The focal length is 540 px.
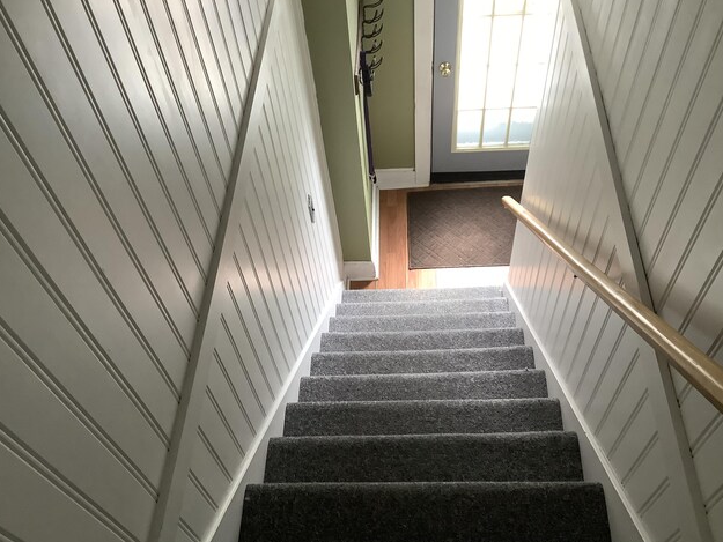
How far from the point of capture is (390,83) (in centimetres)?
445

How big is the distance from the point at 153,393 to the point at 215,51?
89cm

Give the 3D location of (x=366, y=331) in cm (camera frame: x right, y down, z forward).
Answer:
(3, 36, 319)

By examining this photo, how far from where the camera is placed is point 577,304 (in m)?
1.86

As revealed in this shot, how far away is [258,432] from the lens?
5.92 ft

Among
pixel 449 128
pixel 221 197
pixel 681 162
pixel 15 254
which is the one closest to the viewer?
pixel 15 254

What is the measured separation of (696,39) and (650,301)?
0.59 metres

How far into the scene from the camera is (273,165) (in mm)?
2009

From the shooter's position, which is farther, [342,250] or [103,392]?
[342,250]

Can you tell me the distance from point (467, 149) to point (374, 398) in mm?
3236

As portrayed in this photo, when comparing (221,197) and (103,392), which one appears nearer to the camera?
(103,392)

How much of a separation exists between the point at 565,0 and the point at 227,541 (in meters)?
2.12

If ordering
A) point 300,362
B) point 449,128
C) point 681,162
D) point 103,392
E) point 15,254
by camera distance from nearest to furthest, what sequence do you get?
point 15,254 < point 103,392 < point 681,162 < point 300,362 < point 449,128

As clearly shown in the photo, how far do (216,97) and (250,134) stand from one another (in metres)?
0.25

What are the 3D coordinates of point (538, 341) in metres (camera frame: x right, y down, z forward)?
(0.78, 0.31, 2.37)

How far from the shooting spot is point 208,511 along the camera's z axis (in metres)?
1.39

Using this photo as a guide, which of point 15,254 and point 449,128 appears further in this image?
point 449,128

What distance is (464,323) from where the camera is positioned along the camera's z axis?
303 cm

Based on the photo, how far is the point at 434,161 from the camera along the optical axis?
5010 mm

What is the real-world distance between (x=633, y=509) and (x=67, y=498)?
1.36 m

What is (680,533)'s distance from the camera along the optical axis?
1.20 m

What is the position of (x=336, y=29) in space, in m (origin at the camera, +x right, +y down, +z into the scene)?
(-0.13, -1.22, 2.72)

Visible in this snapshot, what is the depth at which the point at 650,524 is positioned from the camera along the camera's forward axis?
134 centimetres
